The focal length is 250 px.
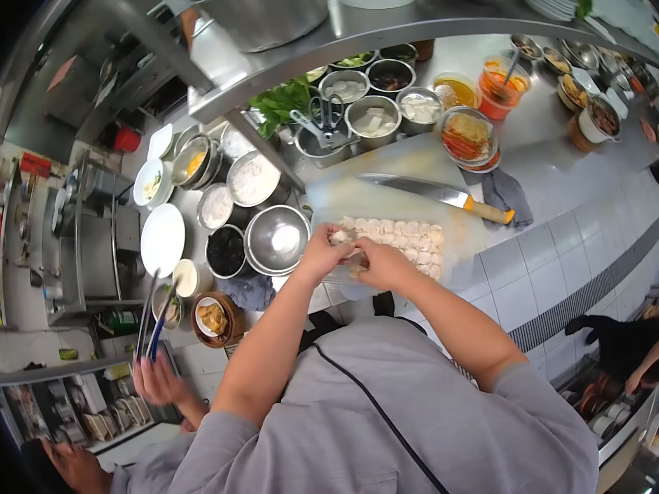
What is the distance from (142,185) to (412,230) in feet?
3.341

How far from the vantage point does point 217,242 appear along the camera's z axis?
2.056ft

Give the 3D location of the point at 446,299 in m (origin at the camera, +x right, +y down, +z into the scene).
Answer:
(0.201, 0.092, 0.400)

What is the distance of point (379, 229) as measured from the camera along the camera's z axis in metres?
0.575

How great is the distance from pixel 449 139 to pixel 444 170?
83mm

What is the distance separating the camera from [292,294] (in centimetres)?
42.7

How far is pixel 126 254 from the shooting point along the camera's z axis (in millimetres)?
1650

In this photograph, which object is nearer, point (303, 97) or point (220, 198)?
point (303, 97)

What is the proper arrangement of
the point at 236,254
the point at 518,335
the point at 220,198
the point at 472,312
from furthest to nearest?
the point at 518,335, the point at 220,198, the point at 236,254, the point at 472,312

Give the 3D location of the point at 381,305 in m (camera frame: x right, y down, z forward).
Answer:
(0.289, 0.327, 1.366)

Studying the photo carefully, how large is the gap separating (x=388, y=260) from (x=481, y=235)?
27.9 centimetres

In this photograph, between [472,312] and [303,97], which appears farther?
[303,97]

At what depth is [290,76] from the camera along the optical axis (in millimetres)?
257

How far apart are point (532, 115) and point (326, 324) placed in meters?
1.424

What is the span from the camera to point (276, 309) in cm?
41.2

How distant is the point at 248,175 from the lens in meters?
0.662

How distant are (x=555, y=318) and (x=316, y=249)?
172.8cm

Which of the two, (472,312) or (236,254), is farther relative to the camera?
(236,254)

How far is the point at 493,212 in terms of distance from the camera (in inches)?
20.53

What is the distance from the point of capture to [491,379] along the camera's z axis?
30.1 centimetres

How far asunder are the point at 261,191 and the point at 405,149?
405 millimetres

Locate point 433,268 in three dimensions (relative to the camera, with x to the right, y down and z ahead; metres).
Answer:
(0.236, 0.049, 0.545)

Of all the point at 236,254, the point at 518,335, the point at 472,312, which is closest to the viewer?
the point at 472,312
